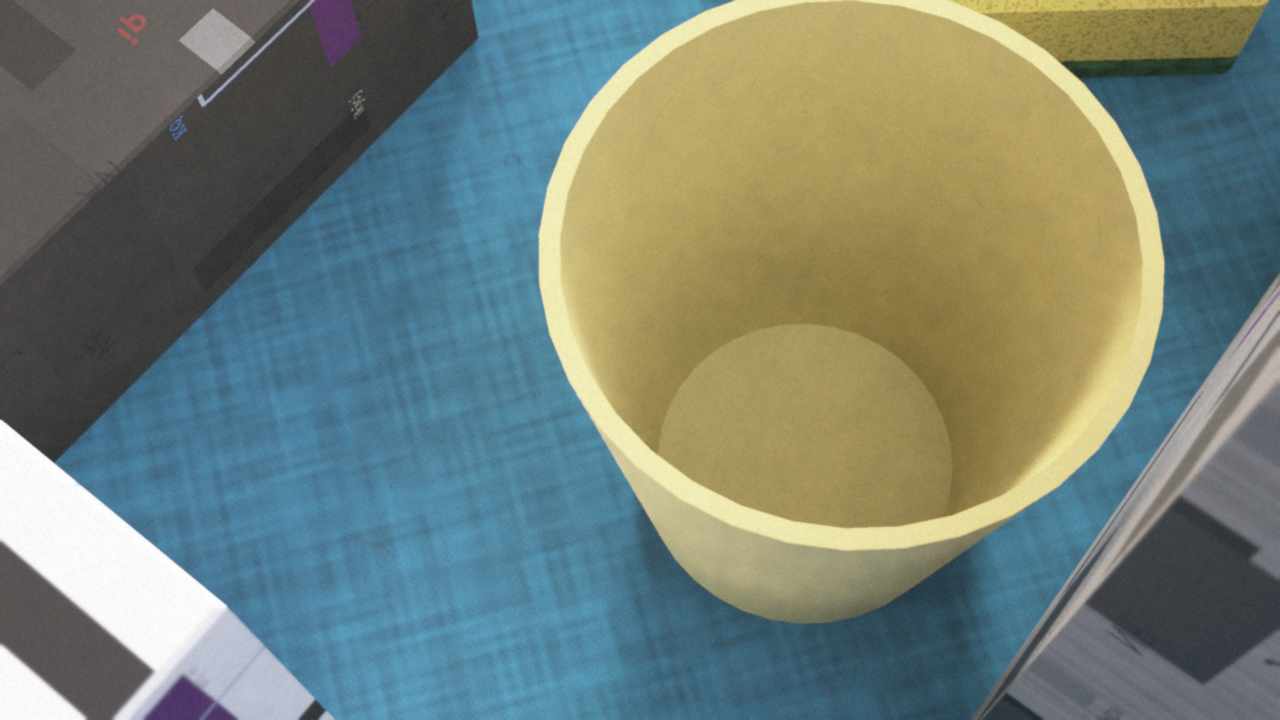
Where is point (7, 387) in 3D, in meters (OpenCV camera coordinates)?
(-0.113, 0.005, 0.320)

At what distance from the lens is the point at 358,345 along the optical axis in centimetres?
36.0

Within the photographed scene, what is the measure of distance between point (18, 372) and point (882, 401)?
0.161m

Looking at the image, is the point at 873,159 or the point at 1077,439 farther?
the point at 873,159

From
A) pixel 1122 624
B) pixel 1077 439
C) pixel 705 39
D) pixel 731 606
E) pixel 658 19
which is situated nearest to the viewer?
pixel 1122 624

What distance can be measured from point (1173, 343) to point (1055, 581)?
5.6 centimetres

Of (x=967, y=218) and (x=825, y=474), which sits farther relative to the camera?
(x=825, y=474)

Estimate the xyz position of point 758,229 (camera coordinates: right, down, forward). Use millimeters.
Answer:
(21, -24, 324)

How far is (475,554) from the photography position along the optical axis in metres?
0.344

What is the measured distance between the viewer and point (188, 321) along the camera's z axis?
0.359m

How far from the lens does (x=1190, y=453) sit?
197 mm

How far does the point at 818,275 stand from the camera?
0.340m

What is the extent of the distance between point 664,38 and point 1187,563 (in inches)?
5.03

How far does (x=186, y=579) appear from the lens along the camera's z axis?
18.0 centimetres

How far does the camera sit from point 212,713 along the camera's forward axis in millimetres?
194

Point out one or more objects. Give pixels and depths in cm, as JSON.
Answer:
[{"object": "cup", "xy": [846, 290], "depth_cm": 34.3}]

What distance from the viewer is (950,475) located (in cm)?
34.4

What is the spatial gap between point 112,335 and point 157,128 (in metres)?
0.049
